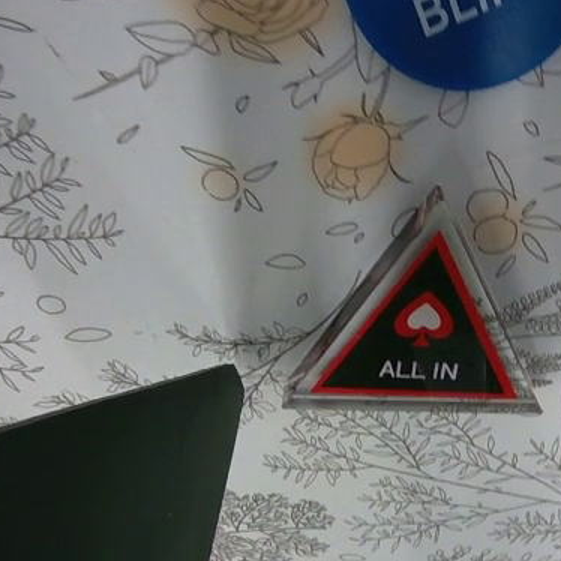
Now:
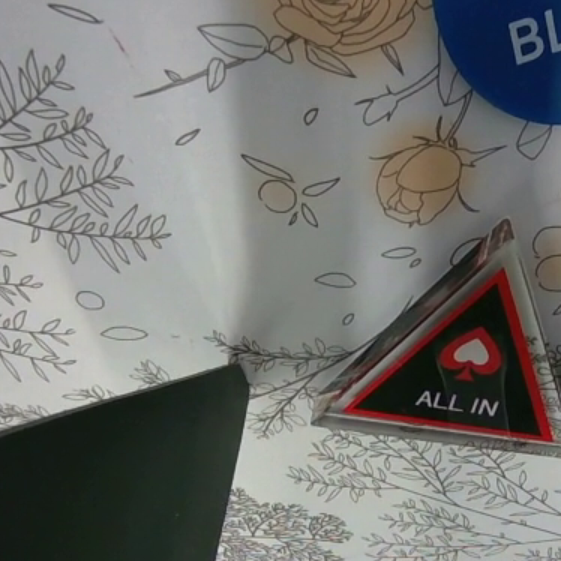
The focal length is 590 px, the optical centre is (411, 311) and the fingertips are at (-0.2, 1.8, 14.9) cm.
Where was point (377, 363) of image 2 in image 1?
[335, 339]
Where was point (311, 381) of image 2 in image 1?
[274, 365]
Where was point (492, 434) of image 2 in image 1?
[455, 397]
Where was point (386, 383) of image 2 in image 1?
[347, 358]
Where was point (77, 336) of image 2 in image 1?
[42, 342]
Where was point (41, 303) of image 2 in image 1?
[3, 312]
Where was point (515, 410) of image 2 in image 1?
[474, 370]
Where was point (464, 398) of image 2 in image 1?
[424, 364]
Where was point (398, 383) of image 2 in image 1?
[359, 356]
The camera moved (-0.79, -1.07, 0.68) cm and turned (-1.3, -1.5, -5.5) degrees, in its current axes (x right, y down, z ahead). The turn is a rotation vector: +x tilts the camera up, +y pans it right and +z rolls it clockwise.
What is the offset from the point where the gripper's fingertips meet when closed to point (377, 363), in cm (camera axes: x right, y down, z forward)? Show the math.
In image 1: (335, 339)
Lens distortion: small
With the camera's turn undone = (335, 339) rotated by (1.3, 1.5, 5.5) degrees = (349, 319)
Disparity in y = 319 - 363 = -44 px
Pixels from centre = 319 - 311 = 8 px
Depth = (focal length · move down - pixels from centre · move ahead) / disparity = (590 · (-1.07) - 8 · 0.68) / (-44) = (-631.3 - 5.44) / (-44) = -636.74 / (-44) = 14.5 cm
Right of the camera = (x - centre x) · depth / focal length = (377 - 411) · 14.5 / 590 = -0.8 cm
Down from the camera = (y - centre y) · depth / focal length = (363 - 311) · 14.5 / 590 = 1.3 cm
Offset = (right, down, depth) - fingertips = (-0.8, 1.3, 14.5) - (-0.2, 1.8, 14.9) = (-0.6, -0.5, -0.4) cm
Would the fingertips close on that exact spot? yes
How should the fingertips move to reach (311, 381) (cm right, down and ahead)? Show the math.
In image 1: (274, 365)
Lens distortion: small
With the camera's turn undone = (274, 365) rotated by (1.3, 1.5, 5.5) degrees = (287, 339)
Disparity in y = 339 - 381 = -42 px
Pixels from centre = 339 - 311 = 28 px
Depth = (focal length · move down - pixels from centre · move ahead) / disparity = (590 · (-1.07) - 28 · 0.68) / (-42) = (-631.3 - 19.04) / (-42) = -650.34 / (-42) = 15.5 cm
Right of the camera = (x - centre x) · depth / focal length = (311 - 411) · 15.5 / 590 = -2.6 cm
Down from the camera = (y - centre y) · depth / focal length = (381 - 311) · 15.5 / 590 = 1.8 cm
Offset = (right, down, depth) - fingertips = (-2.6, 1.8, 15.5) - (-0.2, 1.8, 14.9) = (-2.4, 0.0, 0.6) cm
Would the fingertips close on that exact spot? maybe
